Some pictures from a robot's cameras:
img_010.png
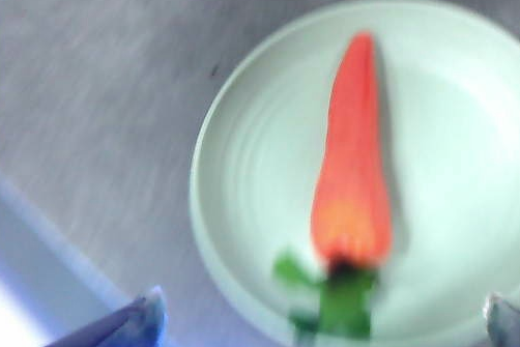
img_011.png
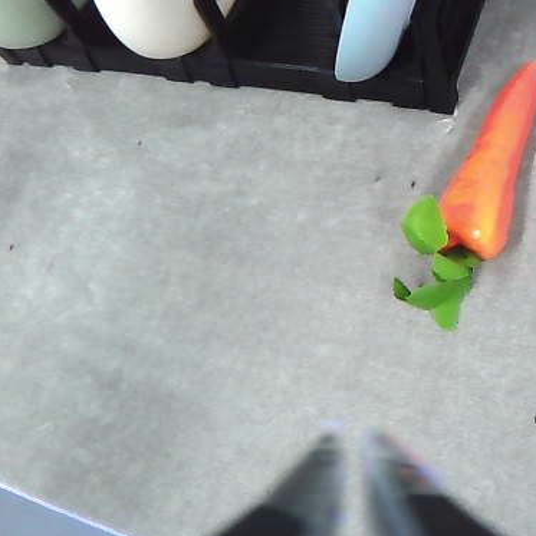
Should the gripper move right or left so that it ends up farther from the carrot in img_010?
left
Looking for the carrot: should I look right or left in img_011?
right
